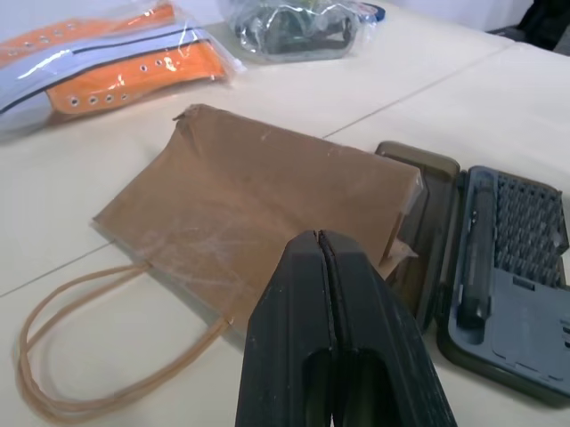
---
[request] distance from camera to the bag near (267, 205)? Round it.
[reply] 23 centimeters
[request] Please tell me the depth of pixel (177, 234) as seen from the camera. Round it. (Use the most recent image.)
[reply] 24 centimeters
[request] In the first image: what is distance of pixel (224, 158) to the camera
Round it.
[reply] 26 centimeters
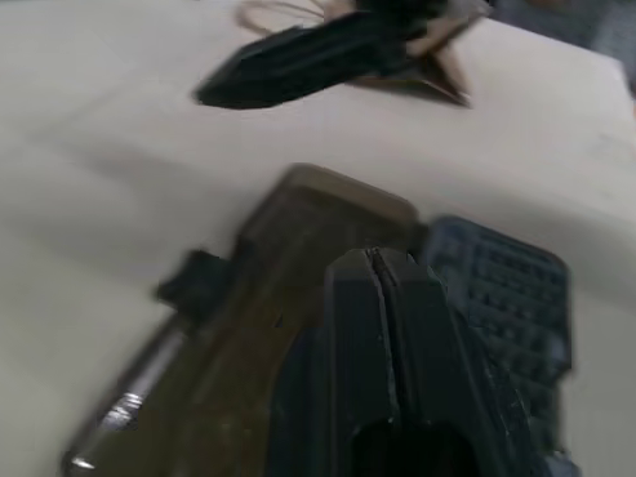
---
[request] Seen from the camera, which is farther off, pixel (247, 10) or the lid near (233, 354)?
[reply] Pixel (247, 10)
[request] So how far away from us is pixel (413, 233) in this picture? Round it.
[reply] 27 centimeters
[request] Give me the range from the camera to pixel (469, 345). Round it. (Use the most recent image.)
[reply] 7 centimeters
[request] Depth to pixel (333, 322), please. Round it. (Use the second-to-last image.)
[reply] 6 centimeters
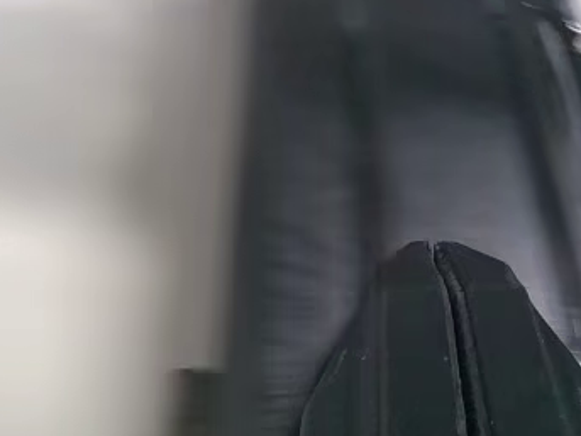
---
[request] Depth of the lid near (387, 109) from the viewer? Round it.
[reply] 12 centimeters
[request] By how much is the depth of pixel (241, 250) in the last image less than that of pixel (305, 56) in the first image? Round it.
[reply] 39 centimeters
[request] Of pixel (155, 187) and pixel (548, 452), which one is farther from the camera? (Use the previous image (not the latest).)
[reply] Pixel (155, 187)
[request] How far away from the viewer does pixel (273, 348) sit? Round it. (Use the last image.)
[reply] 9 centimeters
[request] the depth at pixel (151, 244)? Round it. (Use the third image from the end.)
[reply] 24 centimeters
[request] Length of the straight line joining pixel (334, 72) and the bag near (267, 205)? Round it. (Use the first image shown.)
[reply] 32 centimeters
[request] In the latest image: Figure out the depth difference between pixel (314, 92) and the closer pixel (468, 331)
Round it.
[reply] 5 centimeters
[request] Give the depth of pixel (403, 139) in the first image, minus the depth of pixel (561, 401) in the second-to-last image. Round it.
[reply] 15 centimeters
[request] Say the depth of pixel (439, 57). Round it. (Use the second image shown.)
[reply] 41 centimeters
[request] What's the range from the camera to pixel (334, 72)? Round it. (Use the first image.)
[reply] 48 centimeters
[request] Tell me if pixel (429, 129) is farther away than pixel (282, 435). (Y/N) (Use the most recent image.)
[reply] Y
